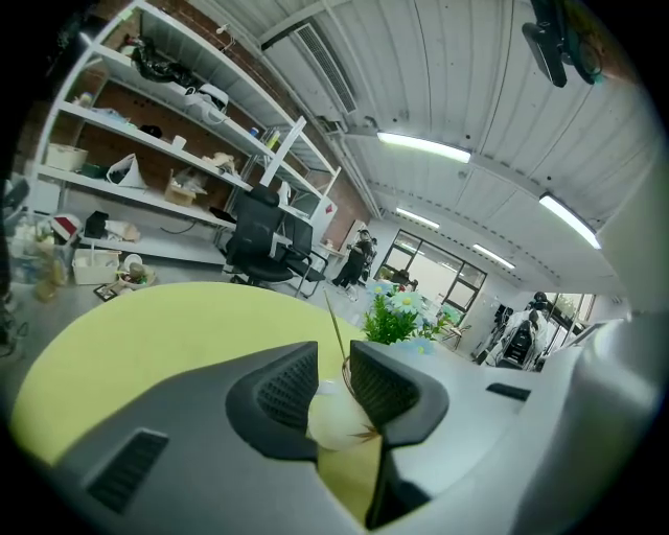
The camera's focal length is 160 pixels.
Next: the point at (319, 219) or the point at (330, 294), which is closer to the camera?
When the point at (319, 219) and the point at (330, 294) are compared by distance to the camera, the closer is the point at (319, 219).
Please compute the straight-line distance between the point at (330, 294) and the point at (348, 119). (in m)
The distance of the point at (330, 294) from the point at (348, 119) is about 3.49 meters.
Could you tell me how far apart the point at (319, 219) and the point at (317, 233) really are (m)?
Taking depth into account, the point at (319, 219) and the point at (317, 233) are 0.28 meters apart.
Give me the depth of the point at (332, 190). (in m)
In camera coordinates, the point at (332, 190) has a depth of 3.78 meters.
